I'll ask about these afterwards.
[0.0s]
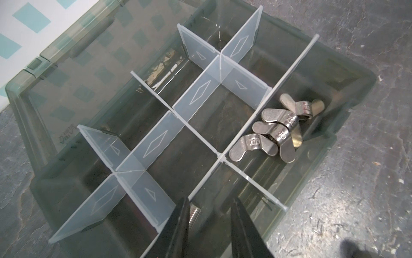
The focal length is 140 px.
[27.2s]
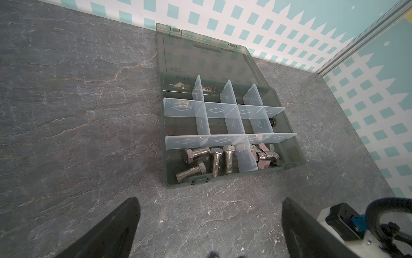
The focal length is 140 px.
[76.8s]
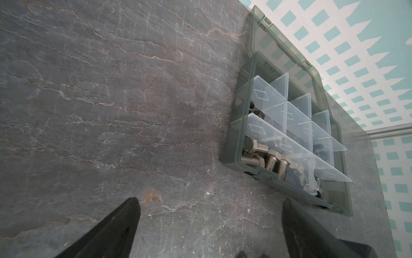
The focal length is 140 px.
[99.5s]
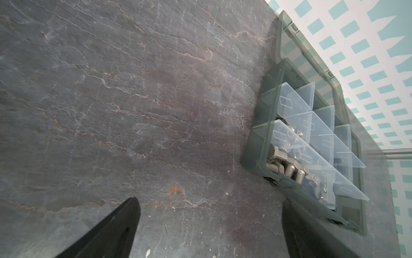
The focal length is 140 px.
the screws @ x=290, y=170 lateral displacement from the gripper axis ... Right by 14.2 centimetres.
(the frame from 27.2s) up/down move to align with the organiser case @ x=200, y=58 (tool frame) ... Up by 6.2 centimetres.
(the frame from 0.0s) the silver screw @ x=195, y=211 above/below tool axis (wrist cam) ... Down by 6.5 centimetres.
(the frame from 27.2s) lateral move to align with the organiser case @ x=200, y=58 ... Left by 1.7 centimetres.
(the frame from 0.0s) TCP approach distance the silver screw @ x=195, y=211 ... 4.1 centimetres.
